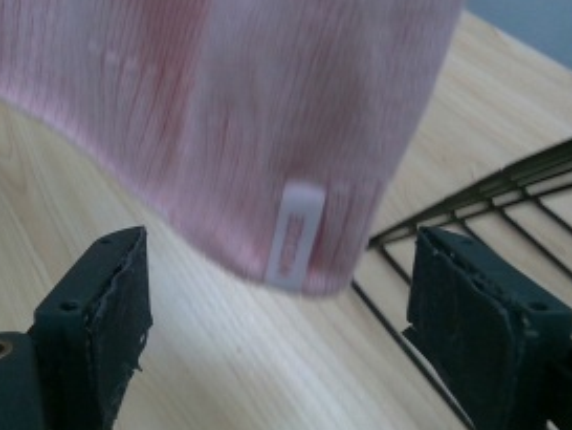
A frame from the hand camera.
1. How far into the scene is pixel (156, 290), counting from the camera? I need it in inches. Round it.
roughly 11 inches
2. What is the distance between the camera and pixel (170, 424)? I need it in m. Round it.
roughly 0.23 metres
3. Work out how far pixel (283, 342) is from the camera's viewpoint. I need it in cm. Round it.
roughly 27 centimetres
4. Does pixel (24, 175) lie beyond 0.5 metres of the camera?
no
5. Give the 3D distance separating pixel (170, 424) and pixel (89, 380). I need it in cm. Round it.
roughly 19 centimetres
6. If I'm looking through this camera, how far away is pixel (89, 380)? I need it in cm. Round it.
roughly 7 centimetres
